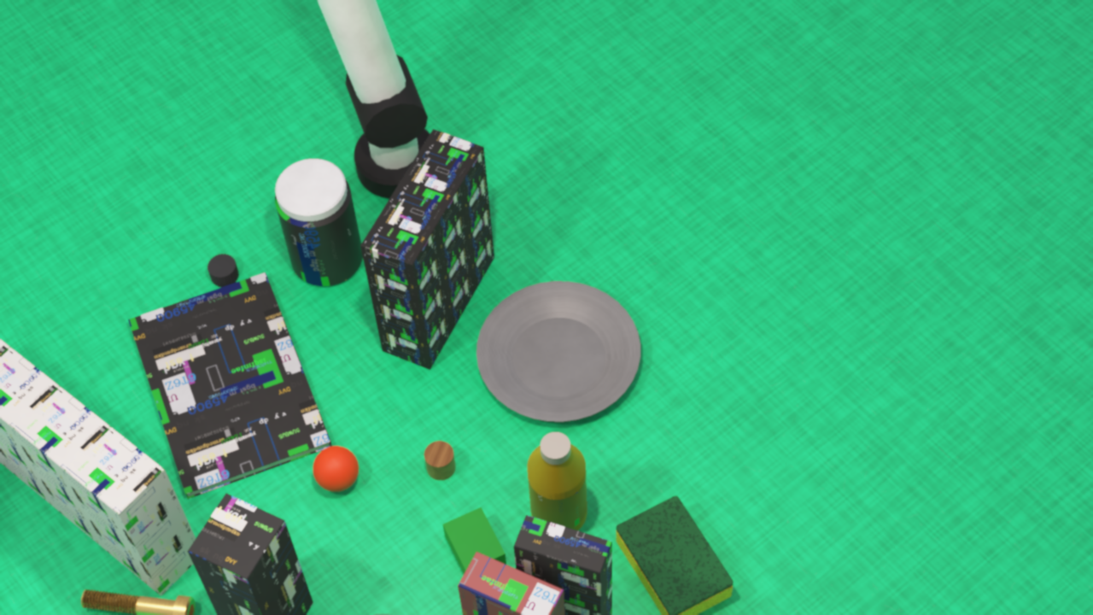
camera to the box at pixel column 429, row 248 distance pls
(in feet) No need to be exact. 6 feet.
what depth is the spot at column 103, row 95 at
(in feet) No need to be exact. 7 feet.
the depth at the book at pixel column 228, row 385 (feet)? No need to be exact. 7 feet.
Tell me the distance from the viewpoint to the bolt at pixel column 137, row 604. (in feet) No need to be exact. 6 feet.
I'd like to know the distance between the box at pixel column 429, row 248 and the book at pixel column 228, row 385. (in feet) No need to be exact. 1 foot.
If you stretched a string from the bolt at pixel column 137, row 604 straight to the spot at column 566, row 318, how long would it be (feet)? No need to be exact. 2 feet.
